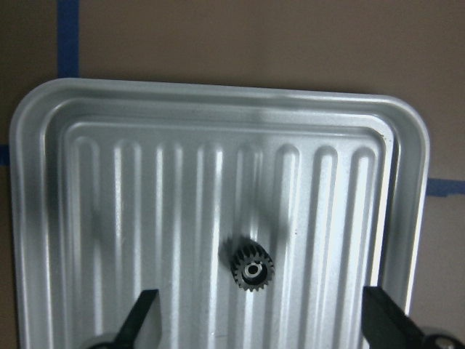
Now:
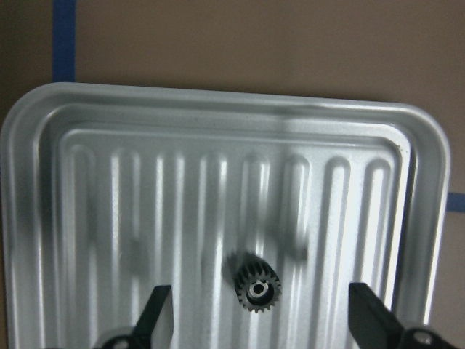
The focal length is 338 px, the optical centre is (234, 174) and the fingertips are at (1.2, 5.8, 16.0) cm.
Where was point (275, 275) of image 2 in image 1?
[268, 257]
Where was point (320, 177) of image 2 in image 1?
[310, 165]
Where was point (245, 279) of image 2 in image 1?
[241, 261]
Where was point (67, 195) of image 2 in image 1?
[73, 184]
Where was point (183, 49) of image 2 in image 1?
[180, 46]
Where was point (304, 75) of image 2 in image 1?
[294, 70]
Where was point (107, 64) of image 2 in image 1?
[108, 60]
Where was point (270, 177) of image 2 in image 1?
[263, 165]
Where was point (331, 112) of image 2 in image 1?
[320, 104]
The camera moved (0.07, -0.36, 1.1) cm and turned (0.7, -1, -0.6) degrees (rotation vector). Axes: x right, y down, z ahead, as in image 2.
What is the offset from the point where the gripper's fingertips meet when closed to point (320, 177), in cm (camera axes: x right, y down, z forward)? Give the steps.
Match in image 1: (310, 165)
Lens distortion: small
Without the rotation = (310, 165) rotated by (-0.7, 1, 0.6) degrees = (316, 170)
Parallax in y = 170 - 177 = -7 px, too small to triangulate
Depth ~ 16.3 cm
Right of the camera = (x - centre x) * depth / focal length = (320 - 234) * 16.3 / 338 = 4.1 cm
Down from the camera = (y - centre y) * depth / focal length = (177 - 174) * 16.3 / 338 = 0.1 cm
Offset = (right, down, depth) - fingertips = (4.1, 0.1, 16.3) - (1.2, 5.8, 16.0) = (2.9, -5.7, 0.3) cm
Is that point where the fingertips would close? no
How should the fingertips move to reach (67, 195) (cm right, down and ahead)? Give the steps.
Match in image 1: (73, 184)
Lens distortion: small
Without the rotation = (73, 184) rotated by (-0.7, 1, 0.6) degrees = (80, 186)
Parallax in x = 80 - 67 = 13 px
Pixels from centre = 80 - 234 = -154 px
Depth = (focal length * move right - pixels from centre * move ahead) / parallax = (338 * 0.07 - (-154) * 1.1) / 13 = (23.66 - (-169.4)) / 13 = 193.06 / 13 = 14.9 cm
Right of the camera = (x - centre x) * depth / focal length = (67 - 234) * 14.9 / 338 = -7.4 cm
Down from the camera = (y - centre y) * depth / focal length = (195 - 174) * 14.9 / 338 = 0.9 cm
Offset = (right, down, depth) - fingertips = (-7.4, 0.9, 14.9) - (1.2, 5.8, 16.0) = (-8.6, -4.9, -1.1) cm
Is that point where the fingertips would close? no
